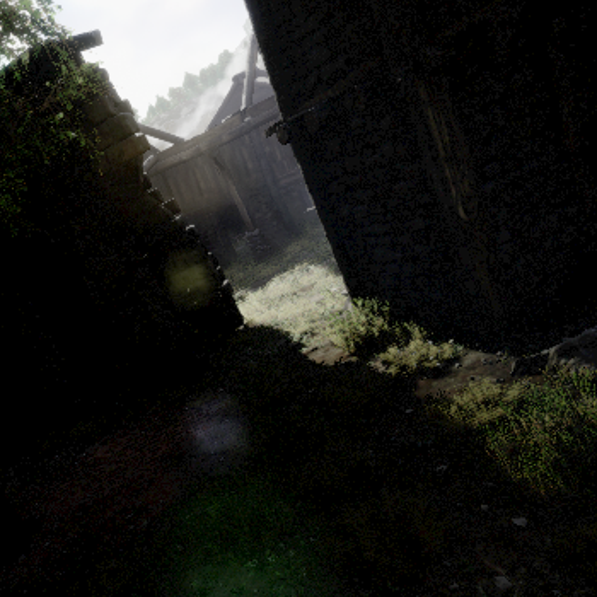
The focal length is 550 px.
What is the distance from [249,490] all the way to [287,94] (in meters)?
6.21

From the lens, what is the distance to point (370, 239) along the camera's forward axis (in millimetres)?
8967

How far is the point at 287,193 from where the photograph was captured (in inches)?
927

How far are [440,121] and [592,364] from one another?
3144 mm

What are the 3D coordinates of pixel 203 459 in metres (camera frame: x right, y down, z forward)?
(-1.33, 2.23, 7.29)

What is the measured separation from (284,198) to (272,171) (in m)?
1.22

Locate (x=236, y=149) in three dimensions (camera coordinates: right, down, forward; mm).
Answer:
(-2801, -6245, 23504)

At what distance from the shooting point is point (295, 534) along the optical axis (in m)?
5.18

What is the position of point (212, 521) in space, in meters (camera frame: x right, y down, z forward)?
(-0.93, 2.38, 5.60)

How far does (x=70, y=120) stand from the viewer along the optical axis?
966cm

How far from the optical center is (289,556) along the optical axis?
4818 millimetres

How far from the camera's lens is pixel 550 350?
256 inches

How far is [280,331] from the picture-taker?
1210 centimetres

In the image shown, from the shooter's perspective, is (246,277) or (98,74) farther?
(246,277)

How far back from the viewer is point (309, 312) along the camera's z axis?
43.5 feet

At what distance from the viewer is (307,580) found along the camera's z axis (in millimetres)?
4547

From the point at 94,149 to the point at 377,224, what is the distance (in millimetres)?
5036

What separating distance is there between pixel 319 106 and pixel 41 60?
16.7 ft

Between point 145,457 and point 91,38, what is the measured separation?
23.3 feet
